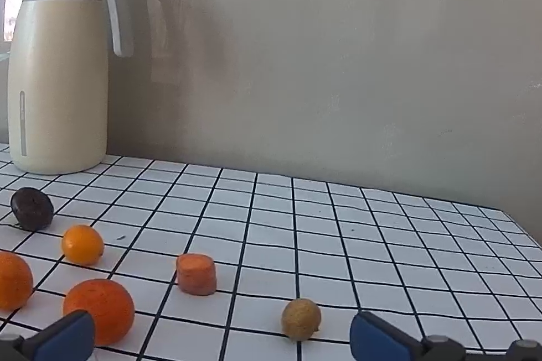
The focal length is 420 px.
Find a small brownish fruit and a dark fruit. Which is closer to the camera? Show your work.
Small brownish fruit: pixel (300, 318), depth ≈ 25.1 cm
Dark fruit: pixel (32, 209), depth ≈ 34.5 cm
Comparison: 25.1 < 34.5
Closer: small brownish fruit
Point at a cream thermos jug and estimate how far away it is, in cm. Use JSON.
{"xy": [59, 68], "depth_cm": 43.3}
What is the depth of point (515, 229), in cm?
47.0
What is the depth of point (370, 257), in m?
0.371
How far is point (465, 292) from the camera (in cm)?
32.3
